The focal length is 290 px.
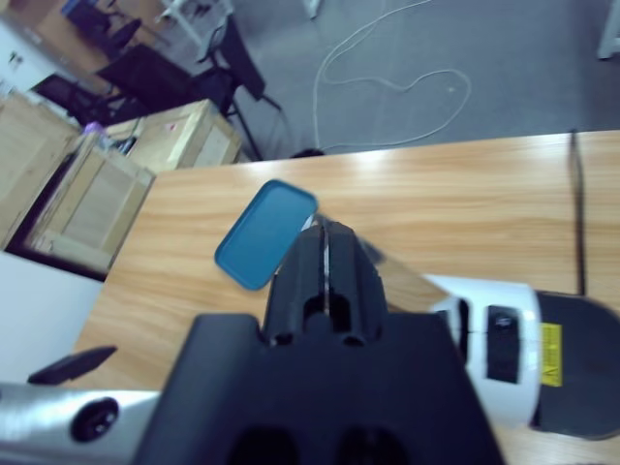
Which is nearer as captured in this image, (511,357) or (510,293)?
(511,357)

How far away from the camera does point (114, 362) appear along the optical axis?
0.641m

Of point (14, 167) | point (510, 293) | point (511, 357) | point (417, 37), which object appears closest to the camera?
point (511, 357)

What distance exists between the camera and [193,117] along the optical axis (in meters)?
1.286

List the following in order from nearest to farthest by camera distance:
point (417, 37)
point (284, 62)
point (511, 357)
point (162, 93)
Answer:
point (511, 357)
point (162, 93)
point (417, 37)
point (284, 62)

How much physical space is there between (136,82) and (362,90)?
1.283 meters

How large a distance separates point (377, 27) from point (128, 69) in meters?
1.668

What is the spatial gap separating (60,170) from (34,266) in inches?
14.07

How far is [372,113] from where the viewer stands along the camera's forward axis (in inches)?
67.66

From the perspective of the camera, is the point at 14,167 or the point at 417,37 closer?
the point at 14,167

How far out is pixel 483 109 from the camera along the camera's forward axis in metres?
1.417

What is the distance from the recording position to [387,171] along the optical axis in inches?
21.73

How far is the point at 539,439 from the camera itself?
315 mm

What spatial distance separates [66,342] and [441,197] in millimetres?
991

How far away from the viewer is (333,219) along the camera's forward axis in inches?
21.54

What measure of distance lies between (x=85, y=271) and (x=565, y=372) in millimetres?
1199

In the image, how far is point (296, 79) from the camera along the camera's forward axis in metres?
2.186

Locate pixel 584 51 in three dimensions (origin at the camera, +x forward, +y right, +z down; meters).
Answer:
(1.323, 1.290, -0.940)

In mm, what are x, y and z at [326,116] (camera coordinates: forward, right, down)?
(1874, 59, -842)

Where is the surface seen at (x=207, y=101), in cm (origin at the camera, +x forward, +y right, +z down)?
(130.9, -50.2, -66.0)

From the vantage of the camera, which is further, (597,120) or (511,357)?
(597,120)

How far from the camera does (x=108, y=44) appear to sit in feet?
9.995

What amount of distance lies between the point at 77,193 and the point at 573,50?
2.207 metres
